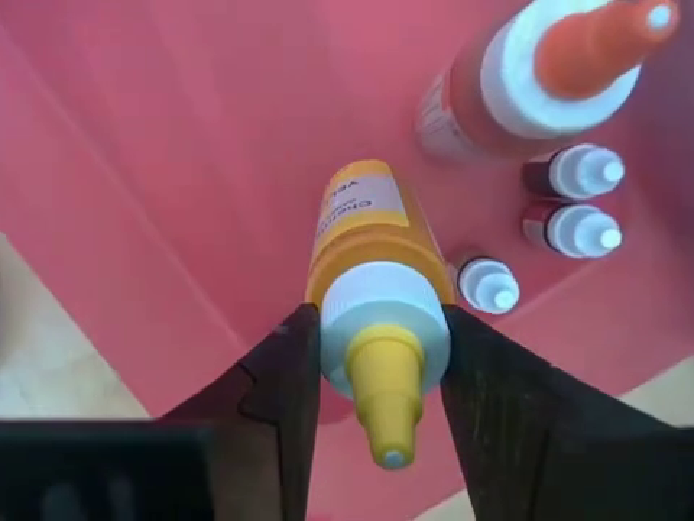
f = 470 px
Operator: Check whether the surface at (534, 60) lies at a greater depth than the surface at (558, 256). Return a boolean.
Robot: false
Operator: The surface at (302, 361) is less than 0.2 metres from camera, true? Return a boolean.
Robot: true
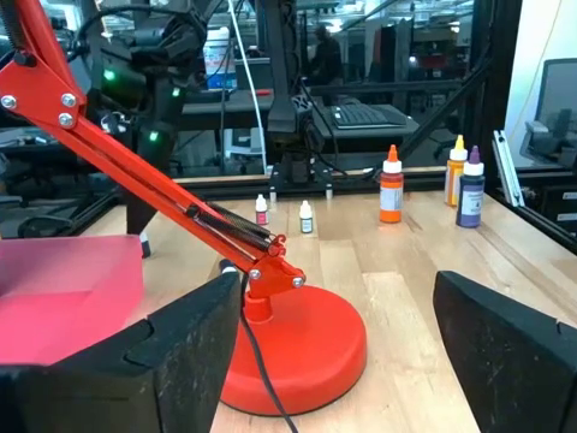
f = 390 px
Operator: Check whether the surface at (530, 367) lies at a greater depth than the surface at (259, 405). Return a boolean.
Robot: false
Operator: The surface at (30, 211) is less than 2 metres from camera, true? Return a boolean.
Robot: false
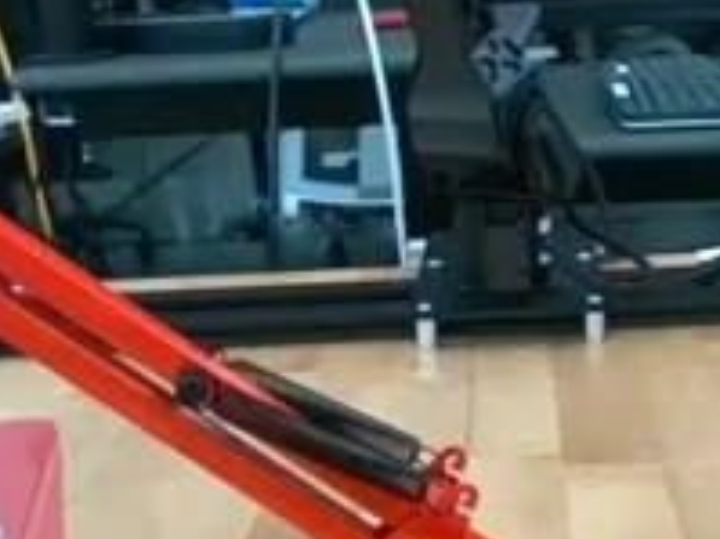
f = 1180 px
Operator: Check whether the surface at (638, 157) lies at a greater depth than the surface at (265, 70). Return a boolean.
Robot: false
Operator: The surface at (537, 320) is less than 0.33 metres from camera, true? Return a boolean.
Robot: false
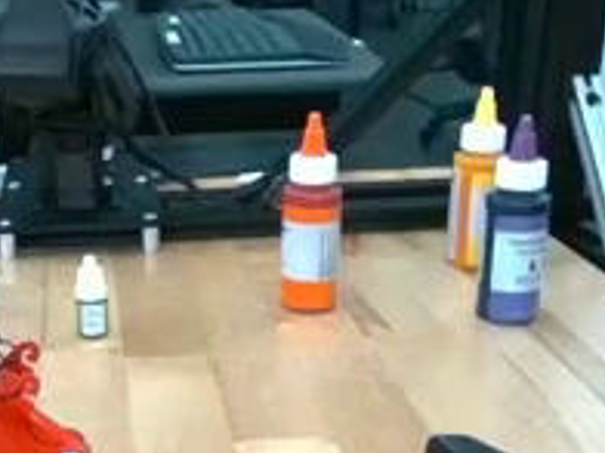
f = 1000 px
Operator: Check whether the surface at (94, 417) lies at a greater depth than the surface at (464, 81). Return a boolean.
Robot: false
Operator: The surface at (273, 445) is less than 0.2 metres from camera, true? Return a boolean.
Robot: false
